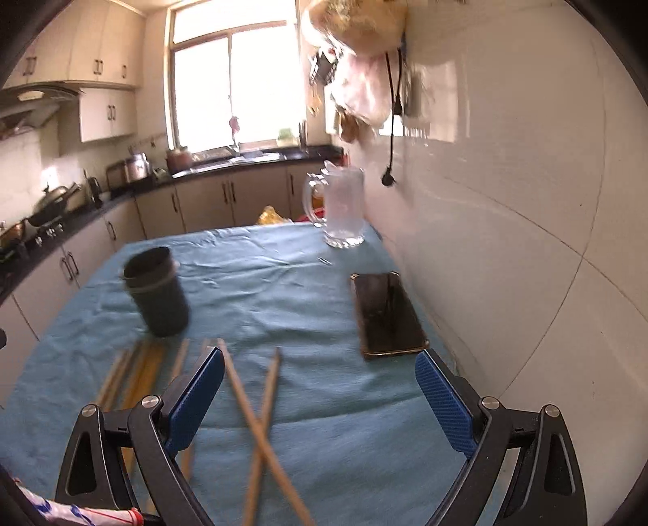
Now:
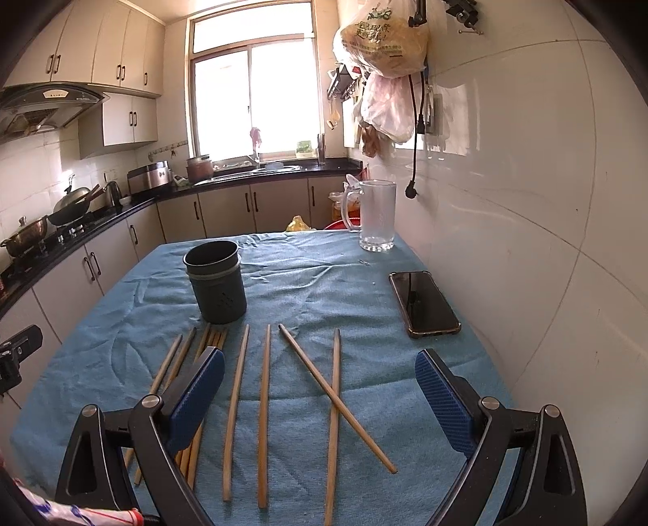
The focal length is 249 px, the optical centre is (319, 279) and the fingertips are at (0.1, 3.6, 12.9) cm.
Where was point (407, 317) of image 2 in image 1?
[364, 332]
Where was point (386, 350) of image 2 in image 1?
[332, 375]
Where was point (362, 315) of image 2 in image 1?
[311, 329]
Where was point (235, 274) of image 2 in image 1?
[172, 284]
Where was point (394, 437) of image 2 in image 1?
[324, 485]
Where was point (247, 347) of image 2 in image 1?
[183, 364]
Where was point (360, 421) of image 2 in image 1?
[285, 464]
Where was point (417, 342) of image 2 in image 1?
[372, 365]
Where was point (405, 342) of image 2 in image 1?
[356, 364]
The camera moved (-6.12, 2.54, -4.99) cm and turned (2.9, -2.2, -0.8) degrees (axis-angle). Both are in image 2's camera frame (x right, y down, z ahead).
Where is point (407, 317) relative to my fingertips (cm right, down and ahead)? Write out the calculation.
In image 1: (364, 332)
Lens distortion: too large to triangulate
Depth ≈ 33.3 cm
Right of the camera ≈ 12.4 cm
Down from the camera ≈ 5.3 cm
From the fingertips = (right, down, depth) - fingertips = (12.4, 5.3, 33.3) - (0.1, 3.6, 12.9) = (12.3, 1.7, 20.4) cm
Between the fingers? no
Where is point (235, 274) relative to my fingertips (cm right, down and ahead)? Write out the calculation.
In image 1: (172, 284)
Lens distortion: too large to triangulate
Depth ≈ 32.9 cm
Right of the camera ≈ -11.6 cm
Down from the camera ≈ -0.7 cm
From the fingertips = (right, down, depth) - fingertips = (-11.6, -0.7, 32.9) - (0.1, 3.6, 12.9) = (-11.7, -4.3, 20.0) cm
Between the fingers? no
